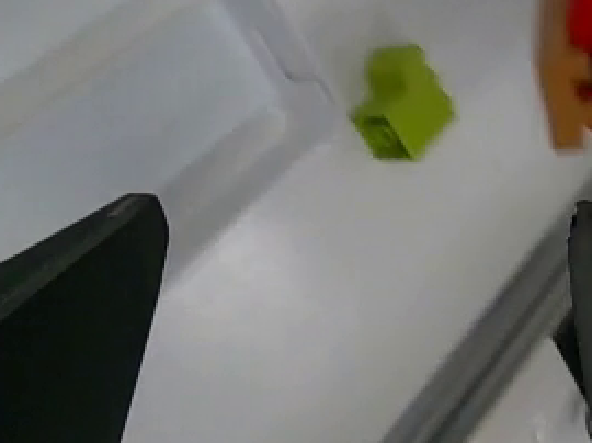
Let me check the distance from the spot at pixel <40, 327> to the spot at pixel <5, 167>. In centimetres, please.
26
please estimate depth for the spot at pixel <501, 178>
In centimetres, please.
51
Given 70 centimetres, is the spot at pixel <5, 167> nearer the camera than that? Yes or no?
Yes.
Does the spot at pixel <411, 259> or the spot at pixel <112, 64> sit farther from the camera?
spot at pixel <411, 259>
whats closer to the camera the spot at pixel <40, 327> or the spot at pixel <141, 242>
spot at pixel <40, 327>
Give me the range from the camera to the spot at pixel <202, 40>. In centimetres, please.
39
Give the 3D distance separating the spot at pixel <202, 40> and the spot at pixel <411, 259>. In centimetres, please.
17
